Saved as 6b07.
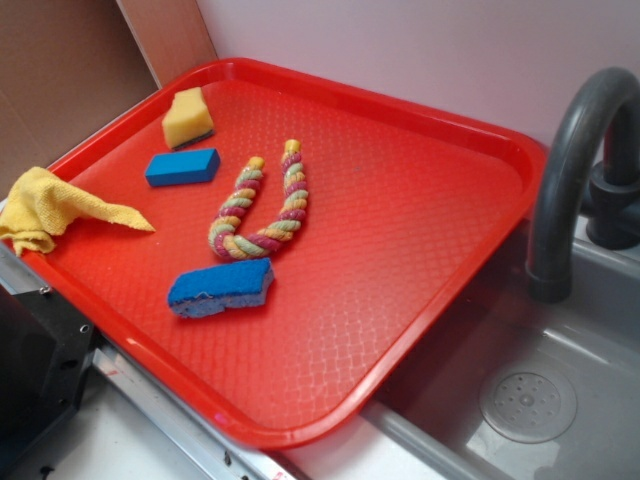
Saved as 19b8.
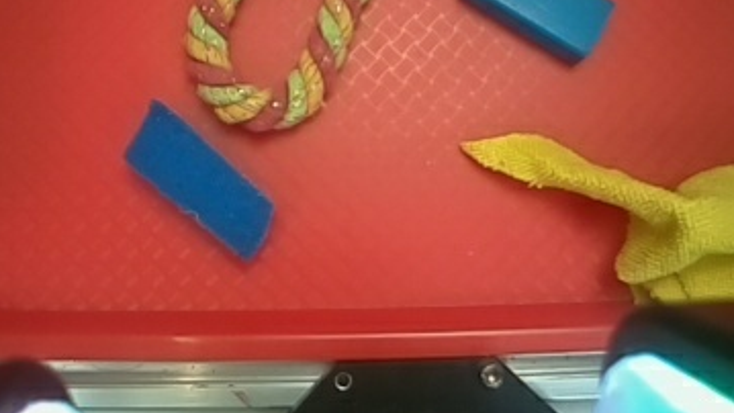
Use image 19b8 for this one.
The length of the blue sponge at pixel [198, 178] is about 0.066 m.
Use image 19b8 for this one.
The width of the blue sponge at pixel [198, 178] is 0.028 m.
